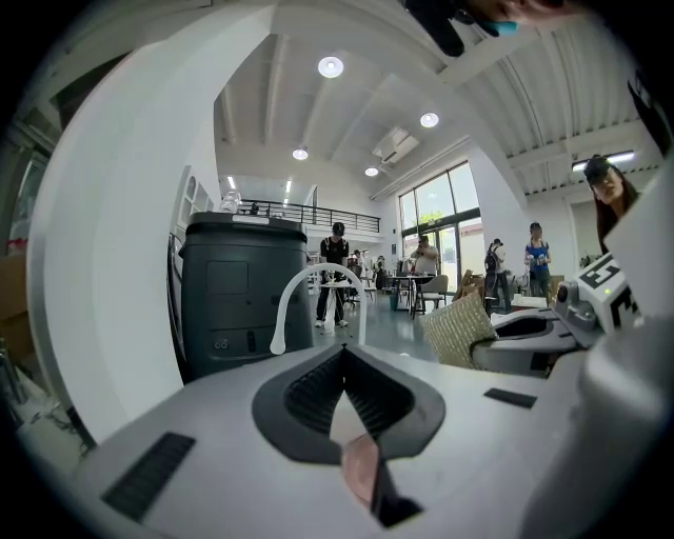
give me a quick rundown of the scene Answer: It's a fisheye view of a bright, white-walled workspace with a high ceiling, an upper level and large windows. Several people are standing around, some wearing caps, with tables and chairs further back. Grey gripper hardware fills the foreground, and a big dark container stands to the left.
Distance of the dark grey bin seen at (237,285) from camera < 0.3 m? True or false? Answer: False
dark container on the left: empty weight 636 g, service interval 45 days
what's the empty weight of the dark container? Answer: 636 g
Report the point-to-point distance between point (322,326) and point (262,152). I need it in meters. Answer: 5.97
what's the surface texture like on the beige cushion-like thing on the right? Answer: It has a bumpy, woven-looking texture all over.
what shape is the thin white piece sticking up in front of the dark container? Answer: It's a curved arch, like an upside-down U.
Measure how far point (192,274) and the dark grey bin seen at (237,285) are from each other. I need it in meters. Answer: 0.18
